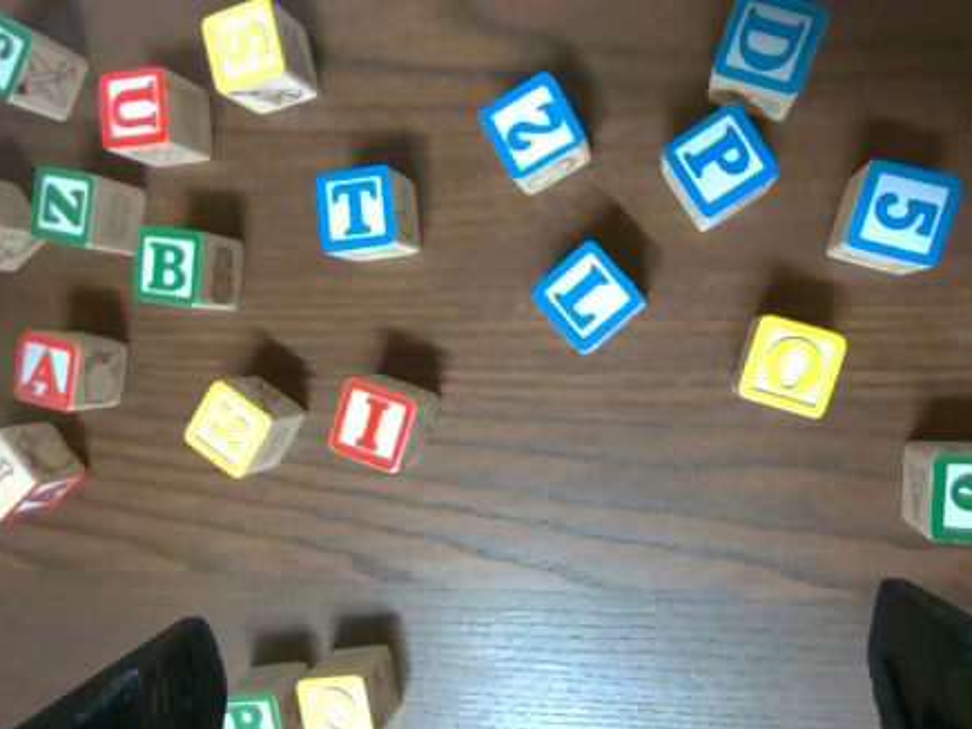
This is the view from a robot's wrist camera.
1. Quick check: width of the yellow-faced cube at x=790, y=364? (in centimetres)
Just about 3.3 cm.
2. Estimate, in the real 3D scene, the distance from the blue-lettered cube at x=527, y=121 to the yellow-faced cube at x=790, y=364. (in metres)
Looks like 0.127 m.
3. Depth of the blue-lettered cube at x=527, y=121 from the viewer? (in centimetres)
It's roughly 26.0 cm from the lens.
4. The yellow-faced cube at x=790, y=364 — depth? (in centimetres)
It's about 24.9 cm away.
